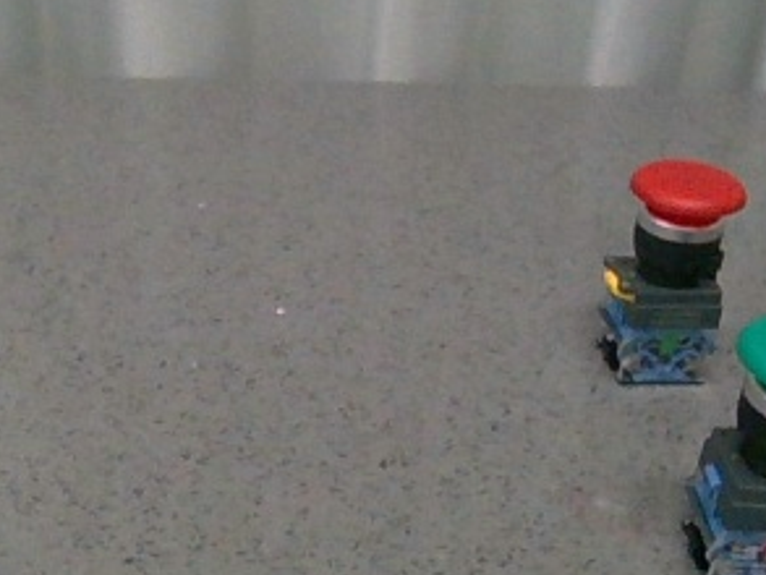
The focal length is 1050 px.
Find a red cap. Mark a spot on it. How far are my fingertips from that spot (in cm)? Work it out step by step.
Where the fingertips would meet: at (362, 501), depth ~ 10.2 cm
Red cap: at (681, 189), depth ~ 35.5 cm
Forward = object depth - fingertip depth = 35.5 - 10.2 = 25.3 cm
Right of the fingertips ~ 13.1 cm
Down from the fingertips ~ -5.3 cm
Total distance = sqrt(forward**2 + right**2 + down**2) = sqrt(25.3**2 + 13.1**2 + (-5.3)**2) = 29.0 cm
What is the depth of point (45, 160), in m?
0.562
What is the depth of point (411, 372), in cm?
39.2
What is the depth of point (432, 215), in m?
0.507
